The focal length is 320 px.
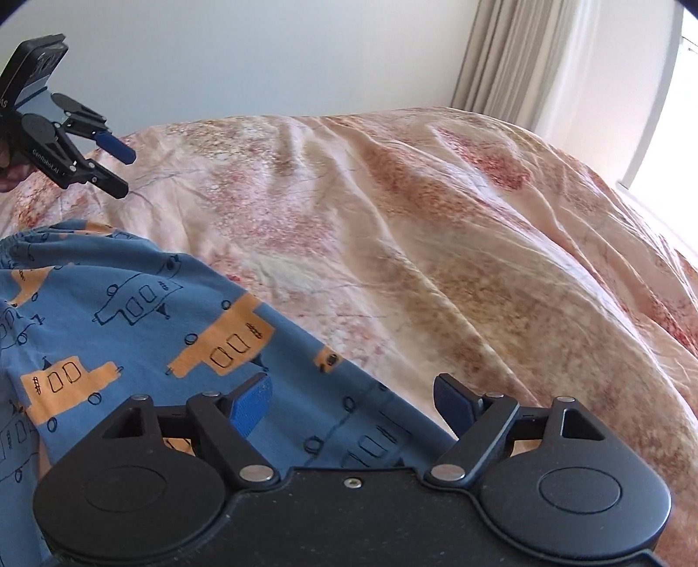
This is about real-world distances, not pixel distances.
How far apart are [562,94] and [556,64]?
0.195 metres

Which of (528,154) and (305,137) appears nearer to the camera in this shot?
(305,137)

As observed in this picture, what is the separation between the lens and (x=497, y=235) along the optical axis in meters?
0.300

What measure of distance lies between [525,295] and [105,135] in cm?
45.1

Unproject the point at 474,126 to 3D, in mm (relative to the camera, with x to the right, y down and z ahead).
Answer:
(287, -407, 650)

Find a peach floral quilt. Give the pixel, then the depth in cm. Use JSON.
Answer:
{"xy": [458, 244], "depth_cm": 31.1}

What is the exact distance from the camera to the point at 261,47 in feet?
3.470

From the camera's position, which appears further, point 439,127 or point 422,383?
point 439,127

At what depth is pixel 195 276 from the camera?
9.16 inches

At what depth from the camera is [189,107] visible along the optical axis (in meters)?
1.069

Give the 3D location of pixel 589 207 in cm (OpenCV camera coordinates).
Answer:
(44.8, -17.5, 48.1)

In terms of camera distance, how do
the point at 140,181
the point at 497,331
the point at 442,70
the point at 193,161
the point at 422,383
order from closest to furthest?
the point at 422,383 → the point at 497,331 → the point at 140,181 → the point at 193,161 → the point at 442,70

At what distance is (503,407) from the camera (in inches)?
3.26

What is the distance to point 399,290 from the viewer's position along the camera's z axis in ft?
0.897

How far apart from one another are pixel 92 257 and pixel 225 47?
50.73 inches

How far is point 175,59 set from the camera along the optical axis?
34.53 inches

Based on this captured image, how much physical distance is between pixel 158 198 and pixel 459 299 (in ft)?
1.057

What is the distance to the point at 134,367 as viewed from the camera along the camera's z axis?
0.577 ft
